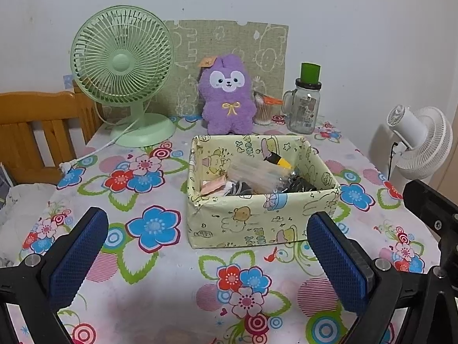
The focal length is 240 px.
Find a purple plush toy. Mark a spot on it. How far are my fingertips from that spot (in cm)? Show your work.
Where the fingertips would meet: at (205, 203), depth ≈ 13.1 cm
Purple plush toy: at (228, 99), depth ≈ 58.9 cm
Forward = object depth - fingertip depth = 58.9 - 13.1 = 45.8 cm
Right of the fingertips ≈ 5.5 cm
Down from the fingertips ≈ -13.7 cm
Total distance = sqrt(forward^2 + right^2 + down^2) = sqrt(45.8^2 + 5.5^2 + (-13.7)^2) = 48.1 cm
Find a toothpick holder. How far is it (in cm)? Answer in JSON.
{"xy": [264, 110], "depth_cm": 65.3}
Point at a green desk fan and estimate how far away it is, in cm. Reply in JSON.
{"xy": [125, 75], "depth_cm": 44.2}
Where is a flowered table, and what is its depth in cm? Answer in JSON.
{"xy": [164, 298], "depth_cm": 24.2}
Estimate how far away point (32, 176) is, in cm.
76.5
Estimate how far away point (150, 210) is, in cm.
37.9
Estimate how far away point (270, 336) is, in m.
0.19
